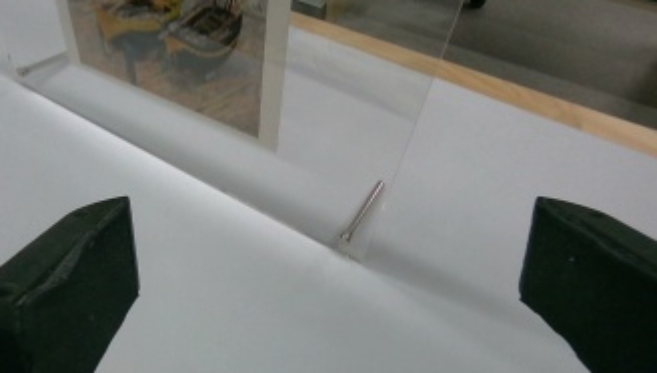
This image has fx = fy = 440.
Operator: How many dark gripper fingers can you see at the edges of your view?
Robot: I can see two dark gripper fingers.
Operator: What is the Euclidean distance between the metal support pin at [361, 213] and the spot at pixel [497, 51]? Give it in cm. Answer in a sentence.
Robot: As the crow flies, the metal support pin at [361, 213] to the spot at pixel [497, 51] is 147 centimetres.
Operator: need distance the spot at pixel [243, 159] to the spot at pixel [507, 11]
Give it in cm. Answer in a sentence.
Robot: The actual distance between the spot at pixel [243, 159] and the spot at pixel [507, 11] is close to 175 centimetres.
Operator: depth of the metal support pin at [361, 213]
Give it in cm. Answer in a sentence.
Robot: The camera is separated from the metal support pin at [361, 213] by 27 centimetres.
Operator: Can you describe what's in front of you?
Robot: A clear plastic panel stands on a white surface, with thin metal pins near its lower corners. A picture that seems to show boats is visible at the panel, and a light wooden edge runs along the far side of the surface. Beyond that edge is a grey floor.
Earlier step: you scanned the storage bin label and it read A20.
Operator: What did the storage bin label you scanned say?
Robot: The storage bin label said A20.
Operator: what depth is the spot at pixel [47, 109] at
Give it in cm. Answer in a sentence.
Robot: Relative to the camera, the spot at pixel [47, 109] sits at a depth of 33 centimetres.
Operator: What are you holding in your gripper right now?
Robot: Nothing; the gripper is empty.
